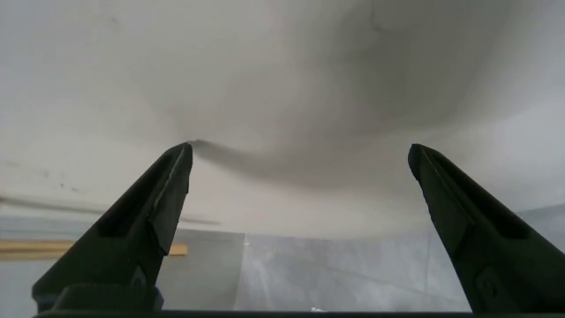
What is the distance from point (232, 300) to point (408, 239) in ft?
1.88

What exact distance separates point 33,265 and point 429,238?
2.706ft

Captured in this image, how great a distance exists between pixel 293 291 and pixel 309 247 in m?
0.14

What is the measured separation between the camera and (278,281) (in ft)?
2.93

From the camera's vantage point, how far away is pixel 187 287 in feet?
2.65

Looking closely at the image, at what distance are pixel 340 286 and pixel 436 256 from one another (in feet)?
0.84

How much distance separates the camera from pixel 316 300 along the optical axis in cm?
79.6

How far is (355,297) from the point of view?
72.4 cm

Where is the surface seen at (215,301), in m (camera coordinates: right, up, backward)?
(-0.199, -0.434, -0.874)

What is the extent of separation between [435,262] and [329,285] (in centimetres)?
28.0

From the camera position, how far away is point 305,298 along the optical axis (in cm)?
81.9

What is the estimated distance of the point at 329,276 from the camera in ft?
2.58

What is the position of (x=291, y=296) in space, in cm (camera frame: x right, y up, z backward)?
(2.9, -40.6, -85.0)

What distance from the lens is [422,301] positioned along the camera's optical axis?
2.053 feet

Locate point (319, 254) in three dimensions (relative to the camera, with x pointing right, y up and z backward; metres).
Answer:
(0.106, -0.274, -0.821)

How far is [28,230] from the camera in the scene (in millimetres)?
564

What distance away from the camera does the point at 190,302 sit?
2.673 ft
